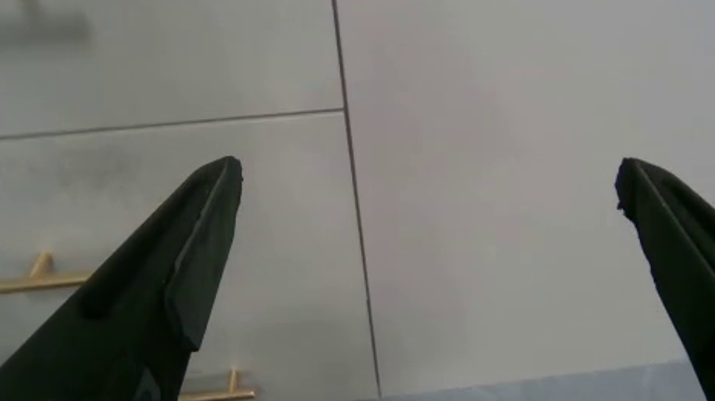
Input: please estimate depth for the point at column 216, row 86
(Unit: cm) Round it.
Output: 31 centimeters.
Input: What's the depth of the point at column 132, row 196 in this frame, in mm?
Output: 373 millimeters.
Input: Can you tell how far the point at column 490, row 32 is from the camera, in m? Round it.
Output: 0.29 meters.
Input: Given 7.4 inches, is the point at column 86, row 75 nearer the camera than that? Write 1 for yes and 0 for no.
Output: 0
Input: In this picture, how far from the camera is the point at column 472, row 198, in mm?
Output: 399 millimeters.
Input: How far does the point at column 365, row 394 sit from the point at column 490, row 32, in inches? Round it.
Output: 21 inches.
